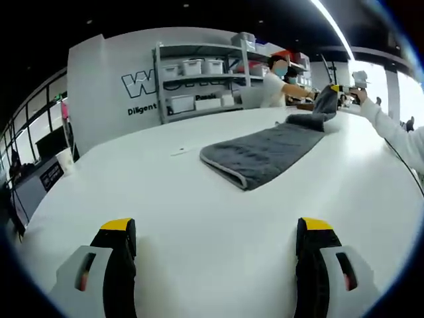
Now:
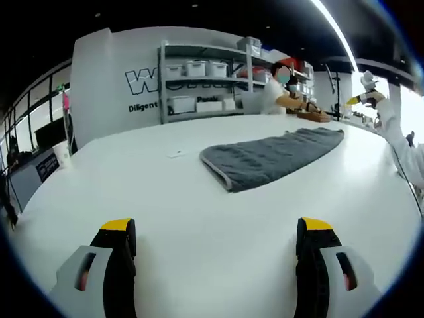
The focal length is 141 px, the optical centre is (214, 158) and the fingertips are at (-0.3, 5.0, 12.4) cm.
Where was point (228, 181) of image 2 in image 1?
[242, 179]
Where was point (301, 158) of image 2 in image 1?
[307, 148]
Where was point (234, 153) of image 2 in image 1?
[237, 149]
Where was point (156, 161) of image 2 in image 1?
[159, 160]
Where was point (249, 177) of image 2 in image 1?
[262, 172]
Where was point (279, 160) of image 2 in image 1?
[286, 152]
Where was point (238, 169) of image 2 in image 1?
[247, 165]
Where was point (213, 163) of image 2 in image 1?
[218, 161]
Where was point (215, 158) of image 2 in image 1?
[221, 156]
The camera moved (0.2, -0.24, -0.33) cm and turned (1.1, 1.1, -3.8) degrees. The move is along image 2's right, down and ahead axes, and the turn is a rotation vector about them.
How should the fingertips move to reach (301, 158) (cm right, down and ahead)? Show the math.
In image 1: (307, 148)
Lens distortion: too large to triangulate
Estimated depth ≈ 24.6 cm
Right of the camera ≈ 17.6 cm
Down from the camera ≈ 0.0 cm
From the fingertips = (right, down, depth) - fingertips = (17.6, 0.0, 24.6) - (-0.3, 5.0, 12.4) = (17.9, -5.0, 12.2) cm
Between the fingers? no
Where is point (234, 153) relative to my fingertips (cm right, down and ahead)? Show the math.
In image 1: (237, 149)
Lens distortion: small
With the camera's turn undone = (237, 149) rotated by (-1.1, -1.1, 3.8) degrees = (235, 153)
Parallax in x = 235 - 234 = 1 px, too small to triangulate
Estimated depth ≈ 28.3 cm
Right of the camera = (x - centre x) · depth / focal length = (234 - 214) · 28.3 / 141 = 4.0 cm
Down from the camera = (y - centre y) · depth / focal length = (153 - 158) · 28.3 / 141 = -1.0 cm
From the fingertips = (right, down, depth) - fingertips = (4.0, -1.0, 28.3) - (-0.3, 5.0, 12.4) = (4.3, -6.0, 15.9) cm
Between the fingers? no
